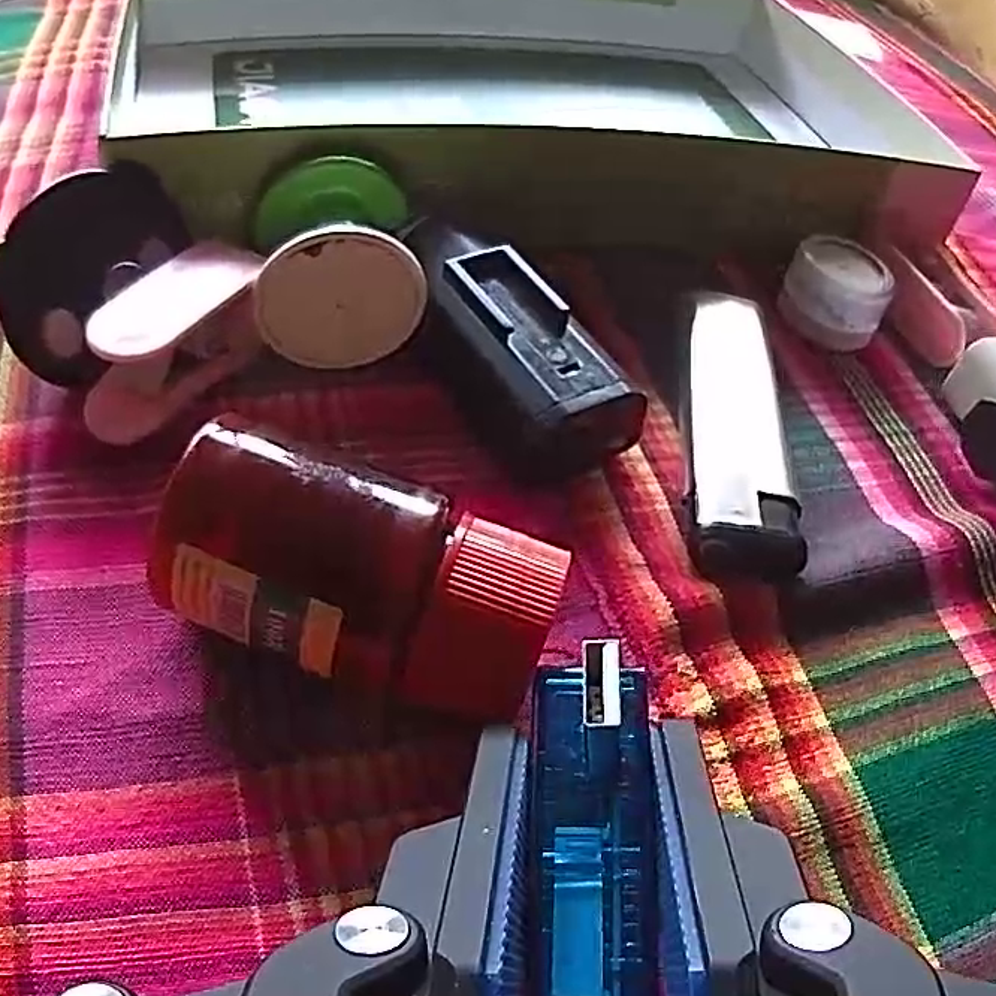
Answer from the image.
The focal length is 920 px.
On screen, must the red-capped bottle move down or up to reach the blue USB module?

down

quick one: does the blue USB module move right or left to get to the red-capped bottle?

left

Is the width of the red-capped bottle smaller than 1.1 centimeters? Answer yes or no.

no

